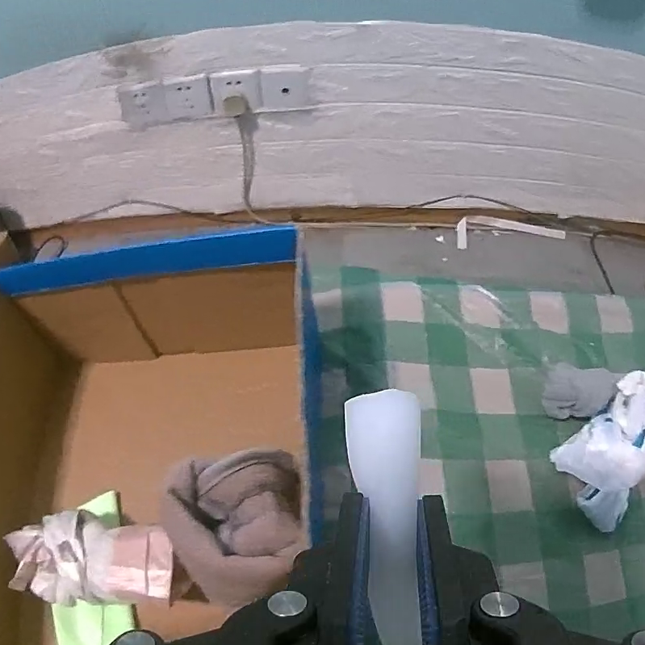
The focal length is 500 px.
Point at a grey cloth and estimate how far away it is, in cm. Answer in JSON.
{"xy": [571, 394], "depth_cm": 31.7}
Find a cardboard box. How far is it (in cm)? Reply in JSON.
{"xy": [100, 369], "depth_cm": 34.1}
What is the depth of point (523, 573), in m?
0.28
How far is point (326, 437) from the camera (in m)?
0.31
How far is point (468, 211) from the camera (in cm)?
94.2
